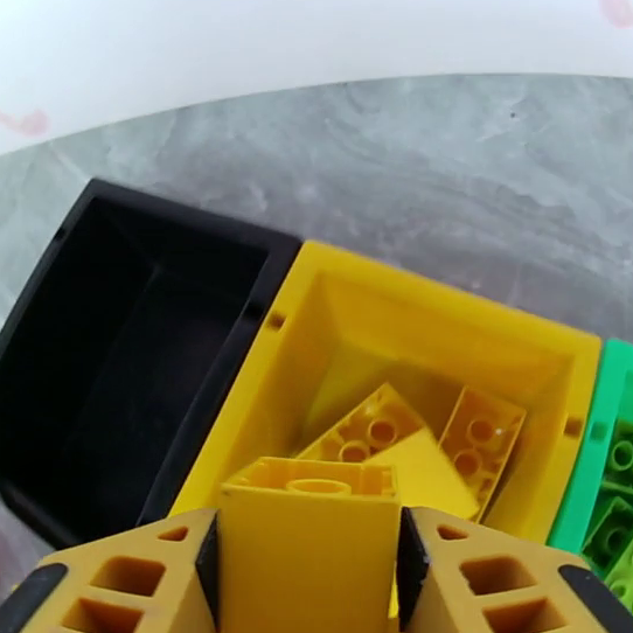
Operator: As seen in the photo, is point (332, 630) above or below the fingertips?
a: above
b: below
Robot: b
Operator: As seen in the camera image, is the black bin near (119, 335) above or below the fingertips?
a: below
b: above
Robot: b
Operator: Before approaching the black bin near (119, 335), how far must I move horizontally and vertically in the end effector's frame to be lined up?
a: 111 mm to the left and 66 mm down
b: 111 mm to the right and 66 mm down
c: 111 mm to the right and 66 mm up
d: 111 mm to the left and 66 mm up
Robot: a
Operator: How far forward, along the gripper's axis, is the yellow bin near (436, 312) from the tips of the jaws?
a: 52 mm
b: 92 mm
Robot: b
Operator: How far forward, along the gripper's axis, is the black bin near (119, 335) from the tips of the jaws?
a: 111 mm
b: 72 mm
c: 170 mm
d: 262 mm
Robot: c
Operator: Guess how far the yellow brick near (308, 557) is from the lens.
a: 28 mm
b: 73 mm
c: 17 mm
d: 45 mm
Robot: b
